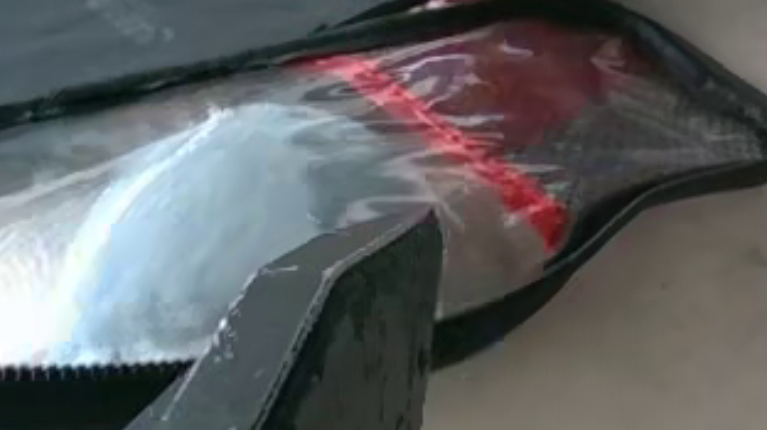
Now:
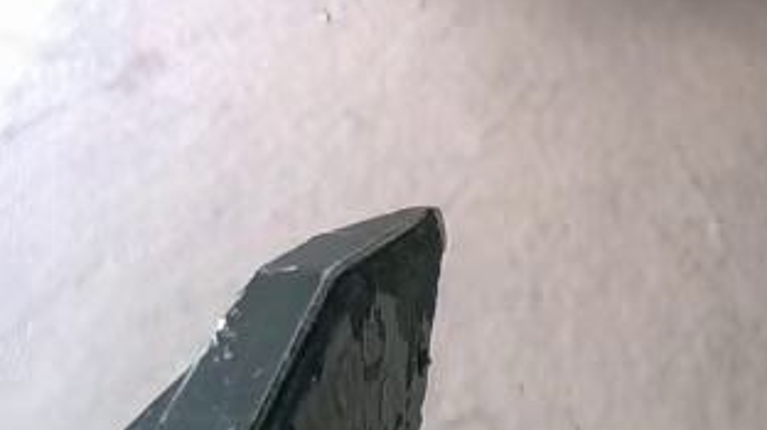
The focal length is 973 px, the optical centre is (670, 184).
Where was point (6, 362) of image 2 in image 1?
out of view
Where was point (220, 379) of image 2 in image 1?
on the gripper
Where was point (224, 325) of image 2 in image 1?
on the gripper
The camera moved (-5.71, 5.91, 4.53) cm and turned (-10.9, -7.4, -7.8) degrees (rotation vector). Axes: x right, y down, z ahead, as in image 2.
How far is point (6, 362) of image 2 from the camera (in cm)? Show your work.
In image 1: out of view, so can't triangulate
Depth by eye ≈ 15.5 cm
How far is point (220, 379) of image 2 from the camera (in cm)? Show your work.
In image 1: it moves with the camera, so can't triangulate
Depth by eye ≈ 6.5 cm
